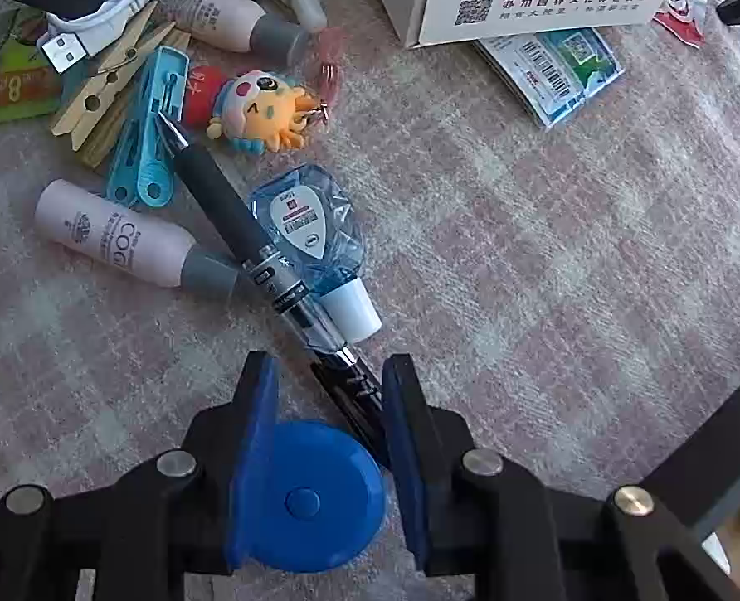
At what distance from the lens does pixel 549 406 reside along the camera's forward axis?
0.167 meters

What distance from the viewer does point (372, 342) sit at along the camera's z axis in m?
0.163

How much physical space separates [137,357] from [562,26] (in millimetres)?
196

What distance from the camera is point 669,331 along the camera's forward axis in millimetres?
176

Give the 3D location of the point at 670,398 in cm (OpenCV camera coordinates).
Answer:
(11.8, 4.1, 17.3)

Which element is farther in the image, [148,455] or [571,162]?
[571,162]

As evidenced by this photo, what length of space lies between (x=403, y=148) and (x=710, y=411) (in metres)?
0.165

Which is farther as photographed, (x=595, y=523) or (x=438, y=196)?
(x=438, y=196)

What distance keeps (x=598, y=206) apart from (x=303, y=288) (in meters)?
0.115

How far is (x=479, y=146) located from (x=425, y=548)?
5.55 inches

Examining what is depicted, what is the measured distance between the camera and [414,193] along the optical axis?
0.169 m

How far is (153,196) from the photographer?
0.458ft

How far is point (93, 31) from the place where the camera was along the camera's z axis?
0.428 ft

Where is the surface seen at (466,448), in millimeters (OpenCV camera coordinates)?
(18, 27, 90)

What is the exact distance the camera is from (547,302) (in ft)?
0.561

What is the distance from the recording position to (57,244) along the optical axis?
0.153 metres

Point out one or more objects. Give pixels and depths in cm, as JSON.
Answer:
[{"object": "blue clothes peg", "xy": [149, 134], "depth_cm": 13.7}, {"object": "black pen", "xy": [245, 238], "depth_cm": 13.9}, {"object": "round blue disc", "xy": [307, 499], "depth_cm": 14.2}, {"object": "checked tablecloth", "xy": [535, 279], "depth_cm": 17.1}]

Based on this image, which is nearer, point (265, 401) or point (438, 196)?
point (265, 401)
